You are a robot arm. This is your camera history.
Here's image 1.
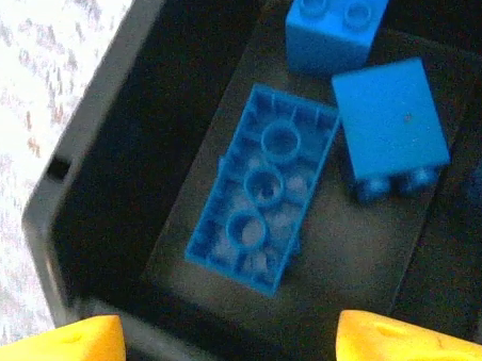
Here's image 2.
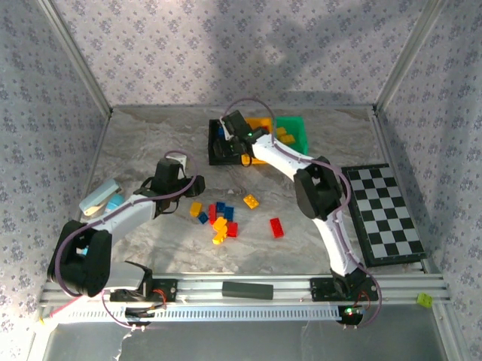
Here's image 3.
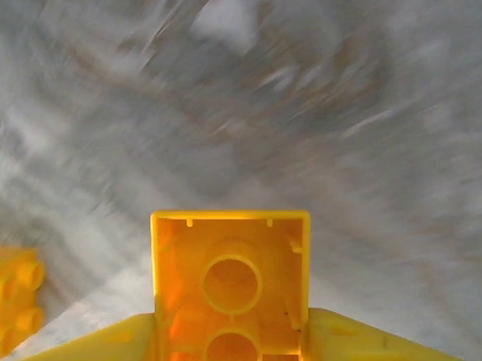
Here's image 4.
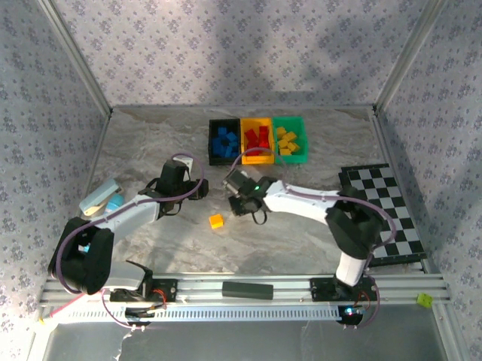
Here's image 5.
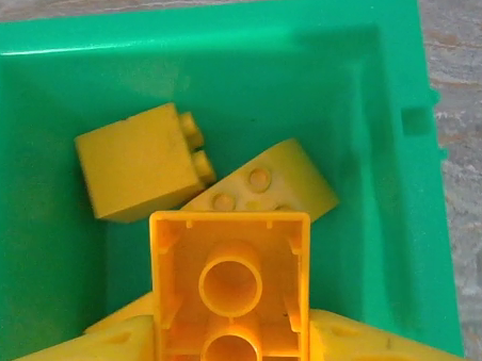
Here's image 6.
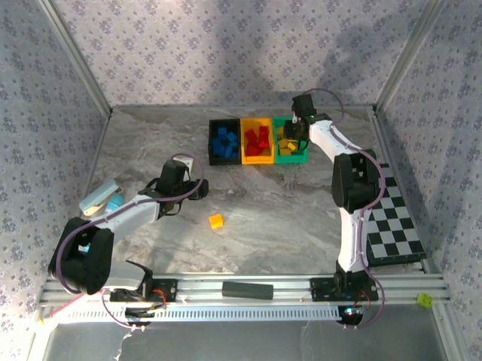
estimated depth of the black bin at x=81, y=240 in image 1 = 12.4 cm.
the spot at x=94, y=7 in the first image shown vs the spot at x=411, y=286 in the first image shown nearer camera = The spot at x=411, y=286 in the first image shown.
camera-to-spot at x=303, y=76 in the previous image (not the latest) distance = 12.6 cm.
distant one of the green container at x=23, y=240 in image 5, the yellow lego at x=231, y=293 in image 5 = The green container.
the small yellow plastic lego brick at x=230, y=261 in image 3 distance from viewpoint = 9.7 cm.
